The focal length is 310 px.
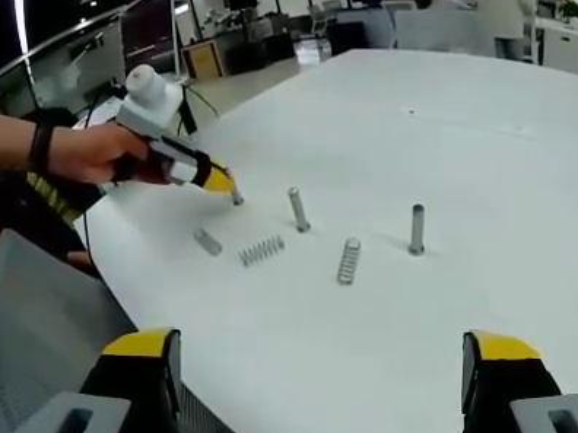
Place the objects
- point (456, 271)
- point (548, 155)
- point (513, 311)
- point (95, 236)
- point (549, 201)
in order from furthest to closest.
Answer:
point (95, 236) → point (548, 155) → point (549, 201) → point (456, 271) → point (513, 311)

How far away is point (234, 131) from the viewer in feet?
2.229

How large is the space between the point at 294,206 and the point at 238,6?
18.235 ft

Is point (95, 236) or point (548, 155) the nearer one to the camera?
point (548, 155)

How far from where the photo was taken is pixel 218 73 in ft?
15.686

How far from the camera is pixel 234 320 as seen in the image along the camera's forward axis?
294 millimetres

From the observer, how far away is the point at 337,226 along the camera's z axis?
0.363 meters

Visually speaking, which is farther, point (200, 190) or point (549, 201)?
point (200, 190)

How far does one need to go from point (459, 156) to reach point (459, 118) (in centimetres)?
14.6

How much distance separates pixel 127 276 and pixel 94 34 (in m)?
6.537

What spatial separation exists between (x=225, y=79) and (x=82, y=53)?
320.6 centimetres

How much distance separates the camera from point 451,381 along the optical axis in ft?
0.632

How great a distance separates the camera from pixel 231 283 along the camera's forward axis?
1.093 feet

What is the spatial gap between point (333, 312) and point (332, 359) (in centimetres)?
4.8

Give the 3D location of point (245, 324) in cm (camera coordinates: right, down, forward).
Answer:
(-4.3, 10.5, 28.8)

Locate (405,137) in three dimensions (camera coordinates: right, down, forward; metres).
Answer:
(0.196, -0.133, 0.486)

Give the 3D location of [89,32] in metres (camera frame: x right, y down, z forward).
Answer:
(-4.035, -3.503, 4.341)

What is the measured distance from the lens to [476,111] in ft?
1.663

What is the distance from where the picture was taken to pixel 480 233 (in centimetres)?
29.2

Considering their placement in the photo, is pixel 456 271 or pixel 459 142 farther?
pixel 459 142

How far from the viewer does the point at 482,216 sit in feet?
1.016

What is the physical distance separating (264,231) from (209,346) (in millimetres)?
163

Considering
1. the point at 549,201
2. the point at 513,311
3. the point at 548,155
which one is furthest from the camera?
the point at 548,155
